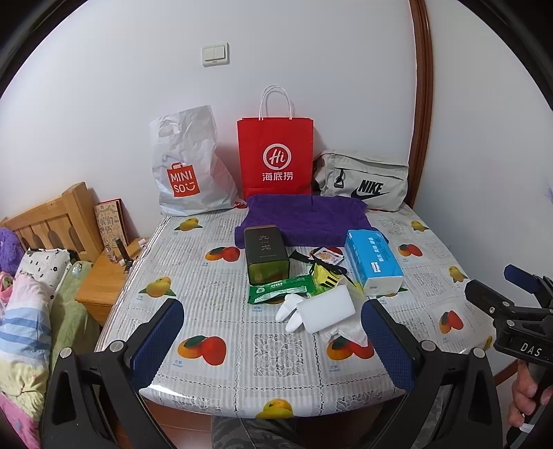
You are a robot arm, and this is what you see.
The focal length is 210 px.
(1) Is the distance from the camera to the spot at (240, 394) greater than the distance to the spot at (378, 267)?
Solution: nope
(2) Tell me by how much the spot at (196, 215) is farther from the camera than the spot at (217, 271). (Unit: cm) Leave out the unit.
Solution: 19
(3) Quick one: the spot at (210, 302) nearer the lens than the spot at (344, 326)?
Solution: nope
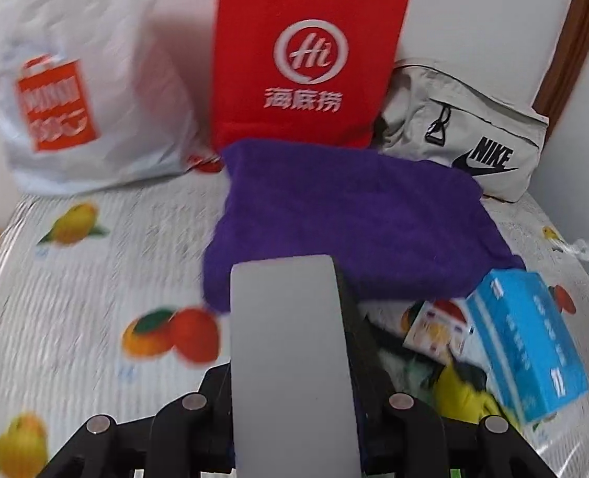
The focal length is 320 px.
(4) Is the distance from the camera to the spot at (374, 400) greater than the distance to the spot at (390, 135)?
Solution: nope
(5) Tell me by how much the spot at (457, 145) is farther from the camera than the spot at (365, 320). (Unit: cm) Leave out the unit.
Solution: 14
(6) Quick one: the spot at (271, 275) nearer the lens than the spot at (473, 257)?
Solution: yep
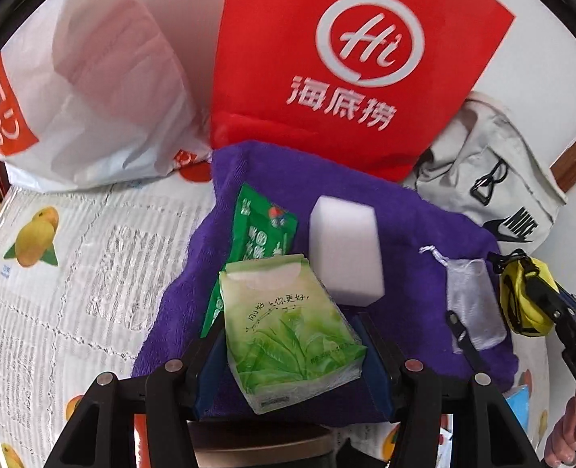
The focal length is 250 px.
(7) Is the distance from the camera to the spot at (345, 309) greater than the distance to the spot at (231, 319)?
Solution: yep
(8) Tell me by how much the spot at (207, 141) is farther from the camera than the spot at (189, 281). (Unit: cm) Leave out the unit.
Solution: 11
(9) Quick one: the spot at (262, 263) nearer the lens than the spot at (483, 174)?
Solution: yep
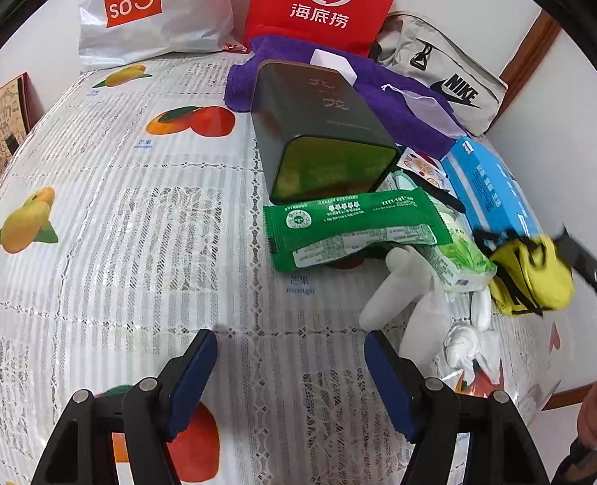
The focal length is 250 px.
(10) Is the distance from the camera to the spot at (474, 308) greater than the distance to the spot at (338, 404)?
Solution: yep
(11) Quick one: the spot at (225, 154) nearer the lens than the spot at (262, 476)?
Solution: nope
